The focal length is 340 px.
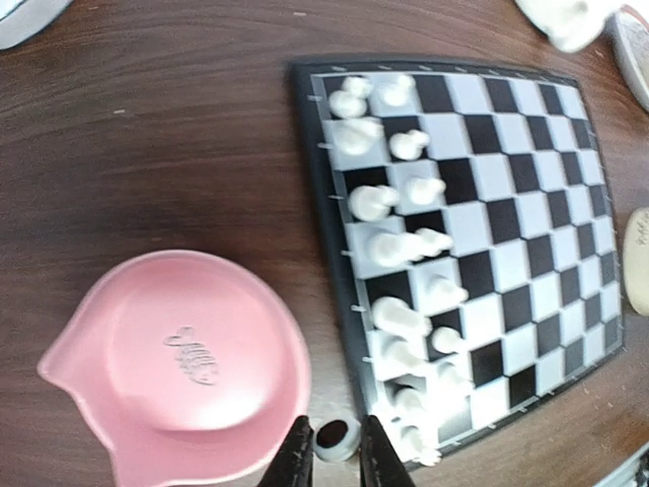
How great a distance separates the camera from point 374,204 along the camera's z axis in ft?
0.617

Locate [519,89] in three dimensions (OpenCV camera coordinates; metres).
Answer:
(0.151, -0.133, 0.228)

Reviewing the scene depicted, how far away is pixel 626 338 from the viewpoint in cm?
27.6

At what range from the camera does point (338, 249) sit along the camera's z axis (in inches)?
7.53

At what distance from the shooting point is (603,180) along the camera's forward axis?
24.8cm

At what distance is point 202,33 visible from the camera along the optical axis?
19.3 cm

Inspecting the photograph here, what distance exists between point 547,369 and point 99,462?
0.340 metres

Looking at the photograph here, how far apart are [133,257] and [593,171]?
14.64 inches

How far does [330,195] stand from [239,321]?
87 millimetres

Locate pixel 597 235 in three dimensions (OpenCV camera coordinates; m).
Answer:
(0.235, -0.016, 0.242)

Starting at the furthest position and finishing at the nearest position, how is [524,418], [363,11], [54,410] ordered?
1. [524,418]
2. [363,11]
3. [54,410]

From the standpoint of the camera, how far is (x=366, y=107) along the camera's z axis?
197 mm

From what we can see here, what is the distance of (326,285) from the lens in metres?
0.205

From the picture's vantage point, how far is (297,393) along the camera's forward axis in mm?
163

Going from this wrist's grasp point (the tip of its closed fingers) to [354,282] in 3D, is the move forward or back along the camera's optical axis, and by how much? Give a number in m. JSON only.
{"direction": "forward", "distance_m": 0.100}

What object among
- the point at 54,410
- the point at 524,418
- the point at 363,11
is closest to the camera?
the point at 54,410

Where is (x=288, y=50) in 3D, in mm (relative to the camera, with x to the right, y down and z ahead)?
(-31, -139, 205)

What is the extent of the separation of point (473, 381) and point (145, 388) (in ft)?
0.689

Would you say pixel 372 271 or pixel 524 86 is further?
pixel 524 86

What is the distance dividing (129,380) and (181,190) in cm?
11.9

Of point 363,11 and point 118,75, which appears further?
point 363,11

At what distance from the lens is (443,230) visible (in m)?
0.205

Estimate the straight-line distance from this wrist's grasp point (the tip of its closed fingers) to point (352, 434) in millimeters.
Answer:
7

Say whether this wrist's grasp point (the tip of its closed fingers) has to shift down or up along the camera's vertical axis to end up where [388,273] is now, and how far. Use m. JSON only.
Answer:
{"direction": "up", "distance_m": 0.041}

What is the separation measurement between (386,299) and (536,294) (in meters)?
0.125

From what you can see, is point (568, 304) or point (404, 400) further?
point (568, 304)

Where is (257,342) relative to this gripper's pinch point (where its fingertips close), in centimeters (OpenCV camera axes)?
(-4.4, -0.3, 9.1)
